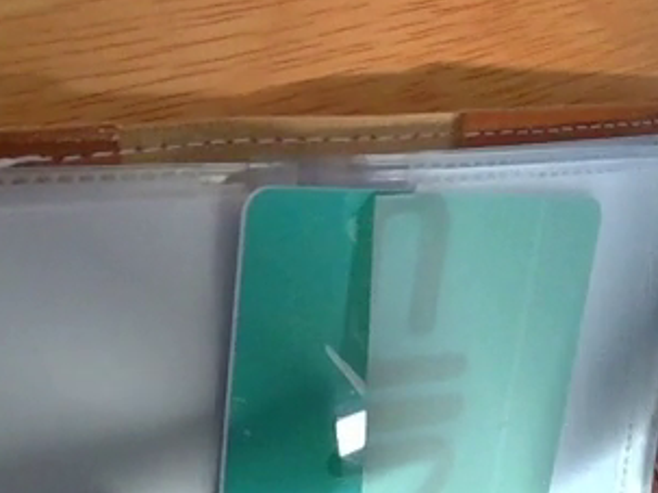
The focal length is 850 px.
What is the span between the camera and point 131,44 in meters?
0.09

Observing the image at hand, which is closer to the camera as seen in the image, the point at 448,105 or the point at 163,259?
the point at 163,259

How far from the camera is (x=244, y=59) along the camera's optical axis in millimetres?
98

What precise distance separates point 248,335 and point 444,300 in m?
0.03

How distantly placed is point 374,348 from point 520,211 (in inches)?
1.06

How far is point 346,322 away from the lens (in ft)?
0.33

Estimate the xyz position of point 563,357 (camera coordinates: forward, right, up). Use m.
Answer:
(0.121, 0.034, -0.016)

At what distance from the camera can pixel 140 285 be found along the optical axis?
87 mm

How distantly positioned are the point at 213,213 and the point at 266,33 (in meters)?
0.02

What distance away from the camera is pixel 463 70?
11.4 centimetres

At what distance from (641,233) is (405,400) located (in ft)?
0.15

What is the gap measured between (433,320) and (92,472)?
0.04 m

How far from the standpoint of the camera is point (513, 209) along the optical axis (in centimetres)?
11.0

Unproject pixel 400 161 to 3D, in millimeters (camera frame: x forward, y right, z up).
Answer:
(102, 9, 10)

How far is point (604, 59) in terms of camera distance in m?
0.13

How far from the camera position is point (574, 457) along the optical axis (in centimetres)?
12.8

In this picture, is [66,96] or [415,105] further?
[415,105]

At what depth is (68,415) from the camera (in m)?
0.09

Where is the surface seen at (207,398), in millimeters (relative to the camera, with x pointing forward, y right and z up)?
(93, -13, -17)

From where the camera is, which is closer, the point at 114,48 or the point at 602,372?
the point at 114,48
